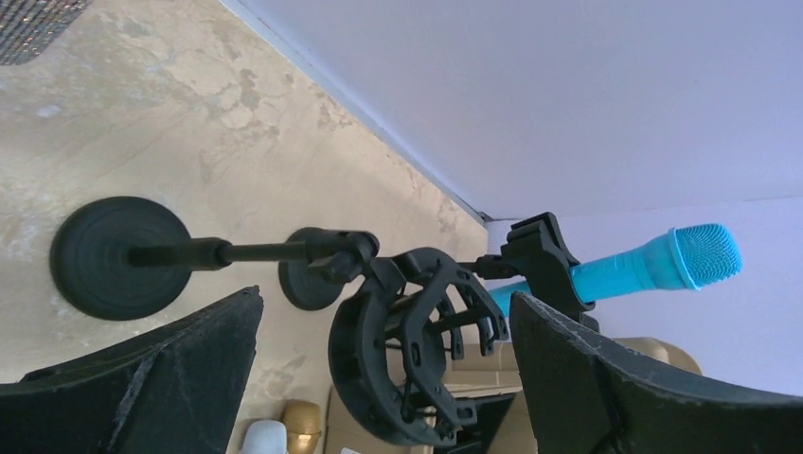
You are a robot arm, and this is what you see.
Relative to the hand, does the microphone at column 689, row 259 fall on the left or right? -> Right.
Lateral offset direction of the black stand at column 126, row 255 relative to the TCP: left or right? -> Left.
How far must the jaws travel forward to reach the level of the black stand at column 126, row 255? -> About 0.14 m.
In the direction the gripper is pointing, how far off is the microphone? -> About 0.10 m.
